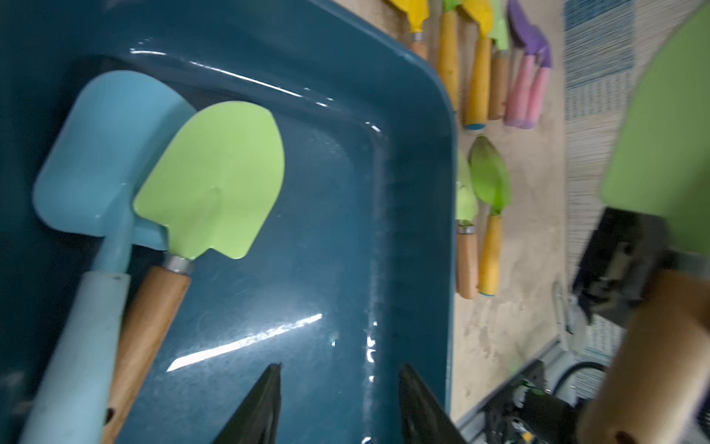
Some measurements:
Q: To grab the blue shovel from the side while staying clear of the yellow handle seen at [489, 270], approach from its left or right side, camera's view?
A: Left.
Q: If the yellow handle and the blue shovel traded places, would the yellow handle end up to the left or right of the blue shovel?
A: Left.
Q: A scanner reads this picture one horizontal line at a time, beginning with the bottom line. Which of the yellow handle or the blue shovel does it reach first?
A: The yellow handle.
